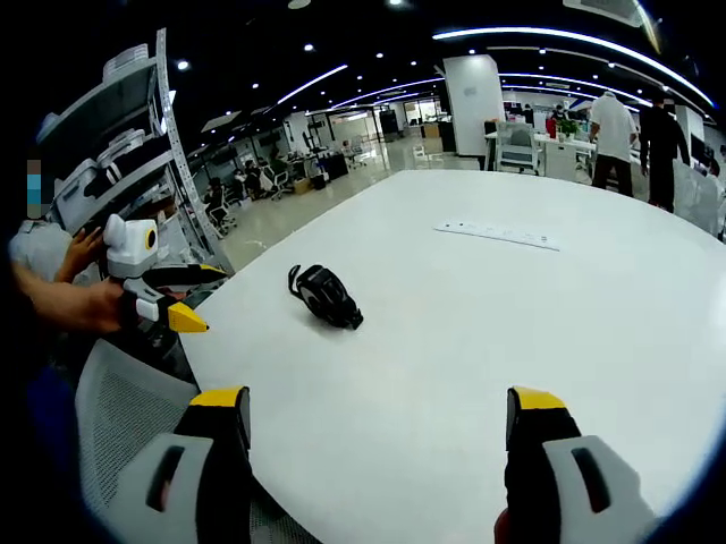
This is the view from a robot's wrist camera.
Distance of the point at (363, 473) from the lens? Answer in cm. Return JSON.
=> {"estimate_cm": 18.2}
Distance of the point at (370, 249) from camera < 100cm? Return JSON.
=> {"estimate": true}
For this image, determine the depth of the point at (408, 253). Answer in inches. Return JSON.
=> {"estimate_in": 19.2}
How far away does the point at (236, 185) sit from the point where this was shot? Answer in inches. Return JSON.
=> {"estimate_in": 206.0}
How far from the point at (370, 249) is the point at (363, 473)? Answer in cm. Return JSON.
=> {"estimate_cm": 43.6}
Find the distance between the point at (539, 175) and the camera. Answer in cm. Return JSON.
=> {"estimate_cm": 233.6}
